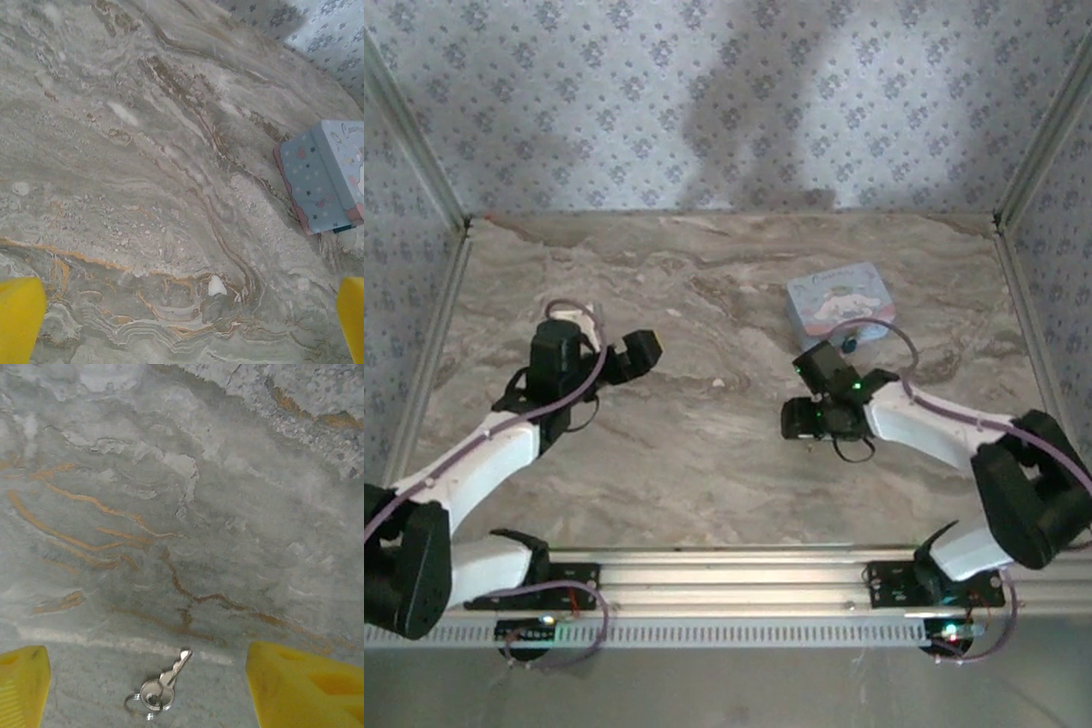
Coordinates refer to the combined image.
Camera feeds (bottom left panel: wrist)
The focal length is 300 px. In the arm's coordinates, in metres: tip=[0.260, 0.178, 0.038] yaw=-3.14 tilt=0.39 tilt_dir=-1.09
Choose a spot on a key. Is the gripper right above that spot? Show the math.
Key: pixel (160, 685)
Spot straight below the gripper: (159, 629)
Gap right in the image: about 0.000 m
Gap up in the image: about -0.024 m
Image right, in the arm's axes = (cos(yaw), sin(yaw)) = (cos(-3.14), sin(-3.14)) = (-1.000, -0.002)
Image up, in the arm's axes = (-sin(yaw), cos(yaw)) = (0.002, -1.000)
Move = gap right * image right + gap up * image up = 0.000 * (-1.000, -0.002) + (-0.024) * (0.002, -1.000) = (0.000, 0.024) m
Target = tip + move = (0.260, 0.178) + (0.000, 0.024) = (0.260, 0.202) m
Length of the move = sqrt(0.000^2 + 0.024^2) = 0.024 m
Lined up (within 0.02 m)? 0.024 >= 0.02, so no
